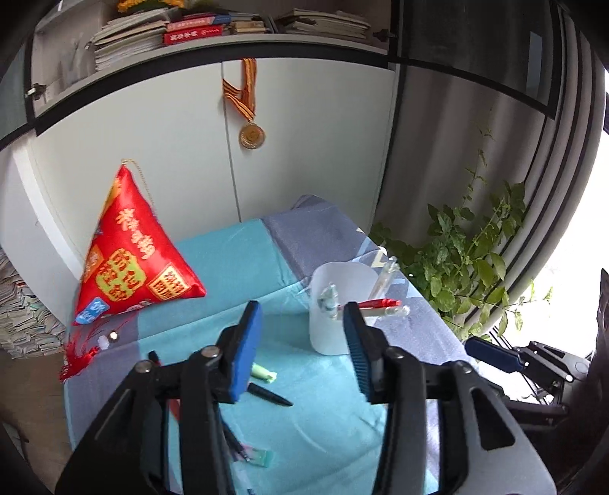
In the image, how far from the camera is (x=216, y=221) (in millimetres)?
622

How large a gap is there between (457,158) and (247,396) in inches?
29.68

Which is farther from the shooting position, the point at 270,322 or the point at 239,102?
the point at 239,102

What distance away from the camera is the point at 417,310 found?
11.76 inches

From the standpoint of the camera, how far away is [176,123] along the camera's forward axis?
40.4cm

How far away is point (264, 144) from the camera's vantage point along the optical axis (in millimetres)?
543

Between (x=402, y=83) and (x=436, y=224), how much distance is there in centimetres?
50.3

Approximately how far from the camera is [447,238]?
47.1 centimetres

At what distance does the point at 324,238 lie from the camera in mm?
405

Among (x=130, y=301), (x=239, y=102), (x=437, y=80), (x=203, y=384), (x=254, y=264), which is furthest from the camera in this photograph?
(x=437, y=80)

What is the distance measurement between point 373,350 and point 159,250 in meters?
0.27

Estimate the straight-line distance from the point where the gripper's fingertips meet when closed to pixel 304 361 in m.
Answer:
0.15

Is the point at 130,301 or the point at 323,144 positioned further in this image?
the point at 323,144

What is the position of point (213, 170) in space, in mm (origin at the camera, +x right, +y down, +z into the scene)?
(-227, -192, 524)

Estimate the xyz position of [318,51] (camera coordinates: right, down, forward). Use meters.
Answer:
(0.033, -0.502, 0.438)

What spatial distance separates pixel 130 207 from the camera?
0.22 m

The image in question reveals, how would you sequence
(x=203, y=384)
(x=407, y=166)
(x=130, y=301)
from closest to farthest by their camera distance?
(x=203, y=384) < (x=130, y=301) < (x=407, y=166)

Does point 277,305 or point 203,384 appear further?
point 277,305

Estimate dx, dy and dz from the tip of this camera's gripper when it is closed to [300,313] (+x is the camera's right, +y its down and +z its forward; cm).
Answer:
(-0.7, 5.0, 16.6)

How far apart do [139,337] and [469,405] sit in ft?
1.16

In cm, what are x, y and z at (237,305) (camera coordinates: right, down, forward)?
(-9.2, 7.7, 30.1)

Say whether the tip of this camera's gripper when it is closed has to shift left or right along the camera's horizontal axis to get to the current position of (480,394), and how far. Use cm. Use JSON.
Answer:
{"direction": "right", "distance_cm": 5.9}

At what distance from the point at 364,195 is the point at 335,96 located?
398mm

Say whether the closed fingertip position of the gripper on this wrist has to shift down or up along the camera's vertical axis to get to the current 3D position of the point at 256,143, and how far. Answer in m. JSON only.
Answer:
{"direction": "up", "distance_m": 0.287}

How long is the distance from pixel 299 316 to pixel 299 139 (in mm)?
474

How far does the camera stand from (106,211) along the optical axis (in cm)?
20.5

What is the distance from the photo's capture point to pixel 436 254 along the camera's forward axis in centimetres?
47.2
